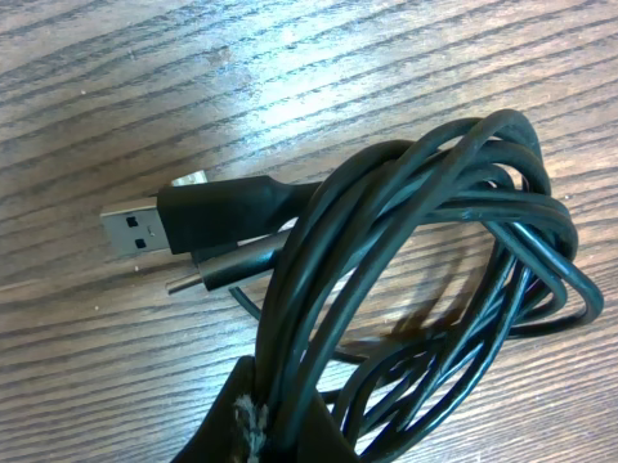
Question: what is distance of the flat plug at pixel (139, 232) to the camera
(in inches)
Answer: The camera is 5.0 inches from the flat plug at pixel (139, 232).

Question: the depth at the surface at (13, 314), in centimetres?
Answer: I'd estimate 13.2 centimetres.

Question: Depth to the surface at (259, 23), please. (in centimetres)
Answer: About 13.3 centimetres from the camera.

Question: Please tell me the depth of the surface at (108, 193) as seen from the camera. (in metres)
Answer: That's 0.132 metres.

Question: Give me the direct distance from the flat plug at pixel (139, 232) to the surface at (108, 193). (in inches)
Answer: About 0.7 inches apart.

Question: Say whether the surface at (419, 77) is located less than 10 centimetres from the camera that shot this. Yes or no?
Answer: No

